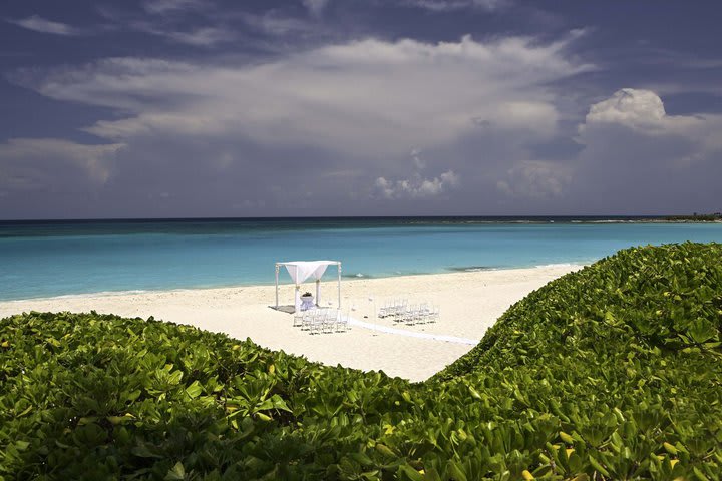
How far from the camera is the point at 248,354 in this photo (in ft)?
11.1

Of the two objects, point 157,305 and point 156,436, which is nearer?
point 156,436

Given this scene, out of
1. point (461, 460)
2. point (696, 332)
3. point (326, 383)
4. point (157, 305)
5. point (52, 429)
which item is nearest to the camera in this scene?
point (461, 460)

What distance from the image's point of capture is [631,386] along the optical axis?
3.00 metres

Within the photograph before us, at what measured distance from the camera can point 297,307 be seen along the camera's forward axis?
18.1m

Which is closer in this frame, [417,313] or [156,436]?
[156,436]

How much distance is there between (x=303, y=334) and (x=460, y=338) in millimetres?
4820

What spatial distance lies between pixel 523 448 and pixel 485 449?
0.29 m

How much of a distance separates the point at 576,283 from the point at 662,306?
3.22ft

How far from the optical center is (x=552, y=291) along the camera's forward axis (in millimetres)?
5270

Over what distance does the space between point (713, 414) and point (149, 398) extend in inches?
117

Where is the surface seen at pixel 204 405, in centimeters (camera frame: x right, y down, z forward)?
(-85, 89, 262)

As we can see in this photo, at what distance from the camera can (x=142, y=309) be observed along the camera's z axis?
20.1 metres

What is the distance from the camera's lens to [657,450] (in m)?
2.09

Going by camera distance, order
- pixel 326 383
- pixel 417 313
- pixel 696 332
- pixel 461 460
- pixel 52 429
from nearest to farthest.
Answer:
pixel 461 460, pixel 52 429, pixel 326 383, pixel 696 332, pixel 417 313

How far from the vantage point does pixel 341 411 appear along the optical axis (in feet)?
8.95

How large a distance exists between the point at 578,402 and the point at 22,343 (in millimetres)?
4002

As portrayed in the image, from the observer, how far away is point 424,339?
46.8ft

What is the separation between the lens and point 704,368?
10.7 ft

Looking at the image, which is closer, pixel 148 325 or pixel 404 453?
pixel 404 453

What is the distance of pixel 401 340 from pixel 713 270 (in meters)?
10.2

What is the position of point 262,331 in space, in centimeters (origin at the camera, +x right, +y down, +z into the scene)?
(-320, 294, 1562)

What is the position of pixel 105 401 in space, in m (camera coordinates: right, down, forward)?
(-1.35, 0.85, 2.55)
